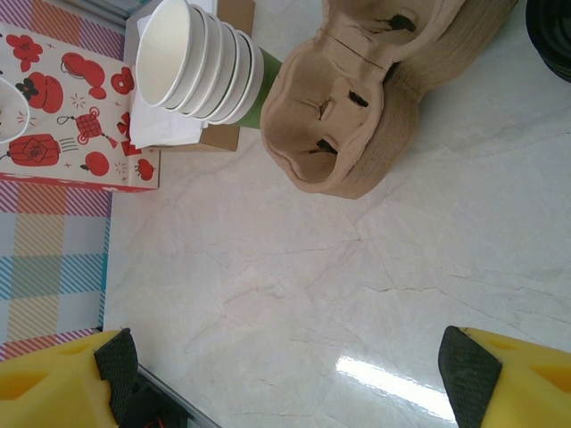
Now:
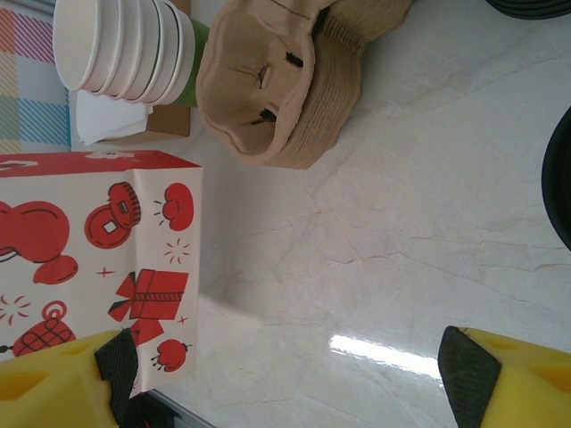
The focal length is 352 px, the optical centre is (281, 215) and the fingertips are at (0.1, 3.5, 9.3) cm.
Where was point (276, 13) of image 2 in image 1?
[350, 59]
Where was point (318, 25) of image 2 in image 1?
[388, 74]
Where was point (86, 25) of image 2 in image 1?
[174, 51]
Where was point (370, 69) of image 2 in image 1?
[425, 113]
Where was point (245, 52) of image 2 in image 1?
[311, 86]
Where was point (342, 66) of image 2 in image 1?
[404, 111]
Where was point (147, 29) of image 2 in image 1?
[226, 58]
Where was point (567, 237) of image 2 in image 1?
out of view
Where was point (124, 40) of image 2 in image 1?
[205, 66]
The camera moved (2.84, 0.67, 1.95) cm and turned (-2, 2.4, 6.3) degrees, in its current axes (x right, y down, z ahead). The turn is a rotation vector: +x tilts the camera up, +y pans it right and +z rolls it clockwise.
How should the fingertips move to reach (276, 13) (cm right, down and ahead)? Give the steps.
In image 1: (350, 59)
Lens distortion: small
With the camera's turn undone = (350, 59) rotated by (2, -2.4, -6.3) degrees = (318, 39)
Parallax in x = 318 - 276 = 42 px
Pixels from centre = 318 - 281 = 37 px
Depth = (focal length * move right - pixels from centre * move ahead) / parallax = (352 * 2.84 - 37 * 1.95) / 42 = (999.68 - 72.15) / 42 = 927.53 / 42 = 22.1 cm
Right of the camera = (x - centre x) * depth / focal length = (276 - 281) * 22.1 / 352 = -0.3 cm
Down from the camera = (y - centre y) * depth / focal length = (13 - 215) * 22.1 / 352 = -12.7 cm
From the fingertips = (right, down, depth) - fingertips = (-0.3, -12.7, 22.1) - (0.1, 3.5, 9.3) = (-0.4, -16.2, 12.8) cm
If I closed now, would that point be between the fingertips? no
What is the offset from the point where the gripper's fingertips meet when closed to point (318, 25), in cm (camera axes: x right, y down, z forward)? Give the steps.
In image 1: (388, 74)
Lens distortion: small
With the camera's turn undone = (388, 74) rotated by (2, -2.4, -6.3) degrees = (357, 51)
Parallax in x = 357 - 318 = 39 px
Pixels from centre = 357 - 281 = 76 px
Depth = (focal length * move right - pixels from centre * move ahead) / parallax = (352 * 2.84 - 76 * 1.95) / 39 = (999.68 - 148.2) / 39 = 851.48 / 39 = 21.8 cm
Right of the camera = (x - centre x) * depth / focal length = (318 - 281) * 21.8 / 352 = 2.3 cm
Down from the camera = (y - centre y) * depth / focal length = (25 - 215) * 21.8 / 352 = -11.8 cm
From the fingertips = (right, down, depth) - fingertips = (2.3, -11.8, 21.8) - (0.1, 3.5, 9.3) = (2.2, -15.3, 12.5) cm
If I closed now, would that point be between the fingertips? no
